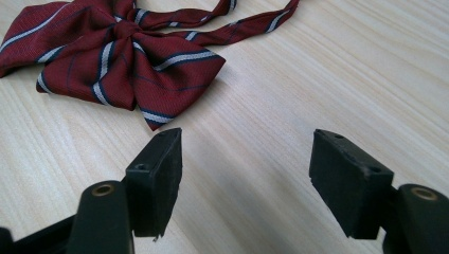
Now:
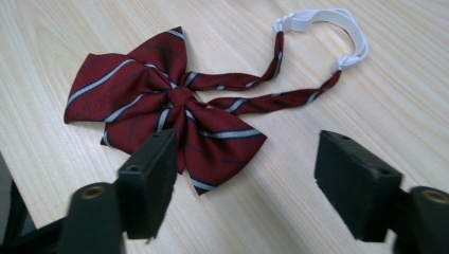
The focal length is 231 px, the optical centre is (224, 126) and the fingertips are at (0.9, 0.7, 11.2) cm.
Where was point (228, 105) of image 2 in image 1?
[181, 36]
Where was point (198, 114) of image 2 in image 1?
[146, 43]
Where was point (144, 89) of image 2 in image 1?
[88, 30]
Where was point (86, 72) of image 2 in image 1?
[21, 21]
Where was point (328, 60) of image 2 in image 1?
out of view
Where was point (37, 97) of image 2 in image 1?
out of view
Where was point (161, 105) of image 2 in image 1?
[106, 41]
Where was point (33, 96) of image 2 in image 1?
out of view
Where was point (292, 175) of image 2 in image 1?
[261, 104]
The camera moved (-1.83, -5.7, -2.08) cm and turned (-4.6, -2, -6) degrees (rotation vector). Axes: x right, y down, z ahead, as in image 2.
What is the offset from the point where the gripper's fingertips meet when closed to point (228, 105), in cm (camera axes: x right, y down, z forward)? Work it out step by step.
Match in image 1: (181, 36)
Lens distortion: small
With the camera's turn undone = (181, 36) rotated by (4.6, 2, 6) degrees = (199, 11)
Shift in y = 11 - 105 = -94 px
Pixels from centre = 11 - 126 = -115 px
Depth = (focal length * move down - pixels from centre * move ahead) / shift = (231 * (-5.7) - (-115) * (-2.08)) / (-94) = (-1316.7 - 239.2) / (-94) = -1555.9 / (-94) = 16.6 cm
Right of the camera = (x - centre x) * depth / focal length = (228 - 224) * 16.6 / 231 = 0.3 cm
Down from the camera = (y - centre y) * depth / focal length = (105 - 126) * 16.6 / 231 = -1.5 cm
Offset = (right, down, depth) - fingertips = (0.3, -1.5, 16.6) - (0.9, 0.7, 11.2) = (-0.6, -2.2, 5.4) cm
Is that point where the fingertips would close? no
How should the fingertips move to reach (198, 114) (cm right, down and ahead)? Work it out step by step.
Match in image 1: (146, 43)
Lens distortion: small
With the camera's turn undone = (146, 43) rotated by (4.6, 2, 6) degrees = (163, 15)
Shift in y = 15 - 114 = -99 px
Pixels from centre = 15 - 126 = -111 px
Depth = (focal length * move down - pixels from centre * move ahead) / shift = (231 * (-5.7) - (-111) * (-2.08)) / (-99) = (-1316.7 - 230.88) / (-99) = -1547.58 / (-99) = 15.6 cm
Right of the camera = (x - centre x) * depth / focal length = (198 - 224) * 15.6 / 231 = -1.8 cm
Down from the camera = (y - centre y) * depth / focal length = (114 - 126) * 15.6 / 231 = -0.8 cm
Offset = (right, down, depth) - fingertips = (-1.8, -0.8, 15.6) - (0.9, 0.7, 11.2) = (-2.7, -1.5, 4.4) cm
Is that point where the fingertips would close? no
